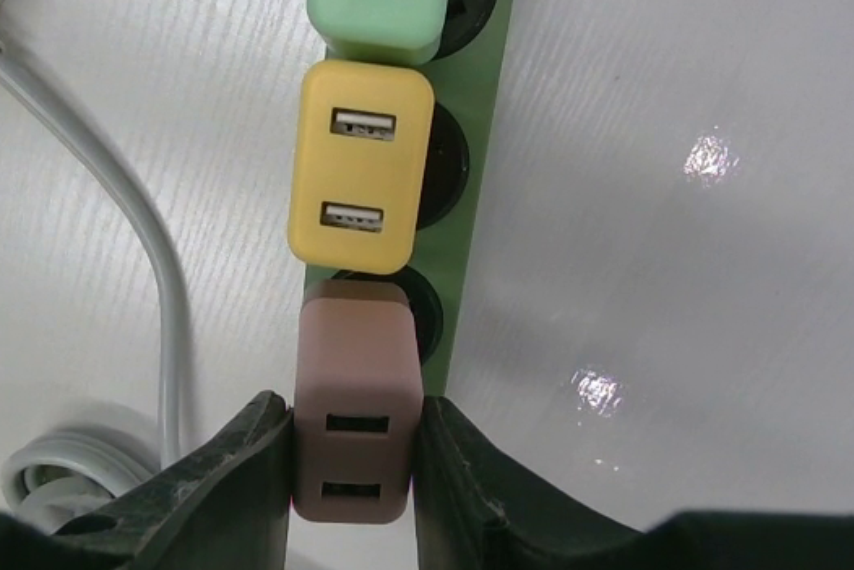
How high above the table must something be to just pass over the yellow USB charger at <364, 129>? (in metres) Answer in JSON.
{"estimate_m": 0.077}
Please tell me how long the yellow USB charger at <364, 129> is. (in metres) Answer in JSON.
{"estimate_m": 0.039}
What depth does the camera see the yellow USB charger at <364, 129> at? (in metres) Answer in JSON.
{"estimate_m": 0.126}
